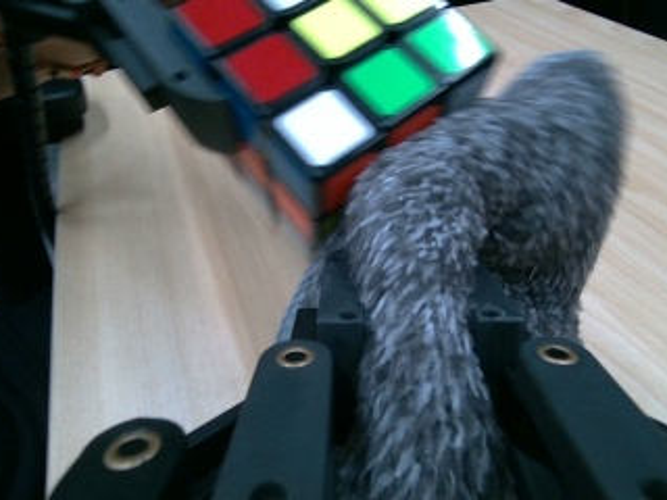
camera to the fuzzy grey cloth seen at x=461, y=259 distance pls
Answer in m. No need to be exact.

0.08 meters

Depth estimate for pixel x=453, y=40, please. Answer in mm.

121 millimeters

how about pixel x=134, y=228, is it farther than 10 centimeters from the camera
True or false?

true

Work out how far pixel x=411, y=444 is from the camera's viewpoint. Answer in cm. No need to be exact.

6 centimeters

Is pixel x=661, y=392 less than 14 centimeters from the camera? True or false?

false

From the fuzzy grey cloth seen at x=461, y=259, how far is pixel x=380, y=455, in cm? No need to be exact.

3 centimeters

